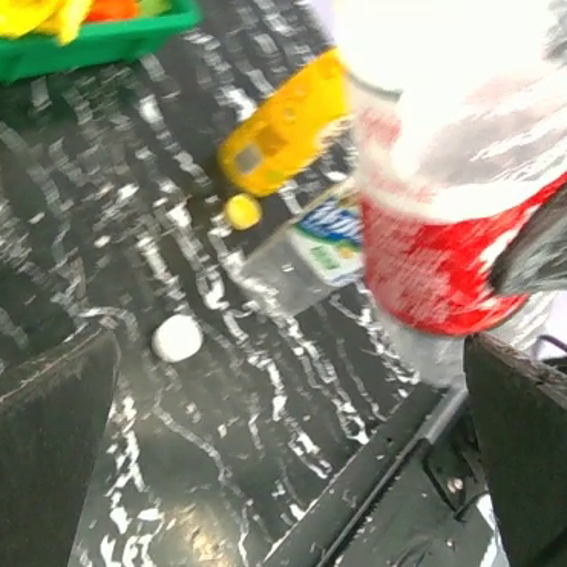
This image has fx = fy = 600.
camera-nearest of the loose white cap at (x=176, y=337) and the yellow cap at (x=242, y=212):
The loose white cap.
the loose white cap at (x=176, y=337) aperture needed:
0.037 m.
the yellow bottle at (x=284, y=143) camera distance:
0.523 m.
